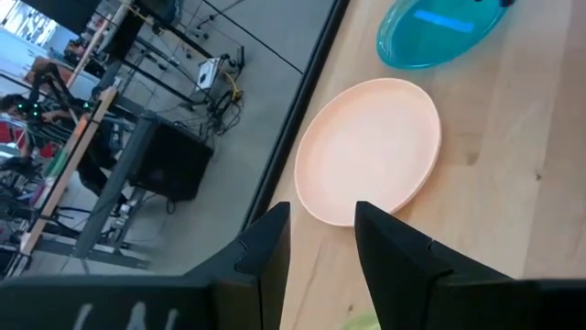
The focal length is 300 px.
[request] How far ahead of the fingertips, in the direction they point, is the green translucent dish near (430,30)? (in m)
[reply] Still 0.304 meters.
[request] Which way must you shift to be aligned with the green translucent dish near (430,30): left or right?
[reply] Right, no doubt.
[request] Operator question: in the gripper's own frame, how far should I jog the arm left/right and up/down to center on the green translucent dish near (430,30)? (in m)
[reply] The gripper should go 0.156 meters to the right and 0.091 meters up.
